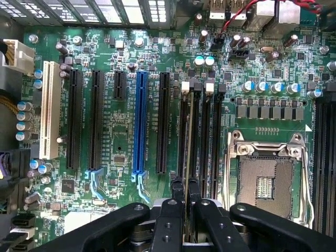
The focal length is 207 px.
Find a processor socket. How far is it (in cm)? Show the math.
Location: (265, 184)
Opposite edges: (224, 169), (308, 180)
Size in pixels = √((308 − 224)² + (180 − 169)²) = 85 px
Actual size ≈ 7.7 cm
Depth = focal length × actual size / size in pixels = 207 × 7.7 / 85 = 18.8 cm
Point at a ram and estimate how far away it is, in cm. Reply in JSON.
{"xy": [187, 136], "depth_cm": 18.9}
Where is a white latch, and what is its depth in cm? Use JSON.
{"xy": [184, 86], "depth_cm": 17.3}
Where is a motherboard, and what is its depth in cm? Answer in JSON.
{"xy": [113, 142], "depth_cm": 19.3}
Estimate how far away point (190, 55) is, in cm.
19.1
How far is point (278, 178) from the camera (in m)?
0.187
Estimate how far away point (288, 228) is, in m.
0.086
